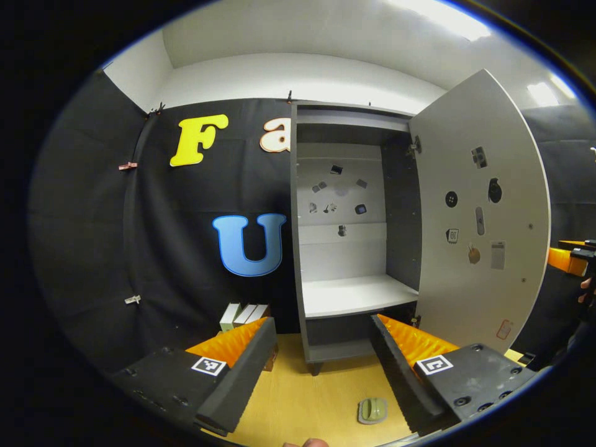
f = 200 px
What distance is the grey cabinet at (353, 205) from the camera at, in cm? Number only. 77
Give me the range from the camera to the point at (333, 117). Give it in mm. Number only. 501
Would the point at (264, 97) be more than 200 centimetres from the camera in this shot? Nope
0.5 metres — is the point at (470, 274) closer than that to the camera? Yep
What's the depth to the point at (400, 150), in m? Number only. 0.60
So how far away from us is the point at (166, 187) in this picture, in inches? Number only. 30
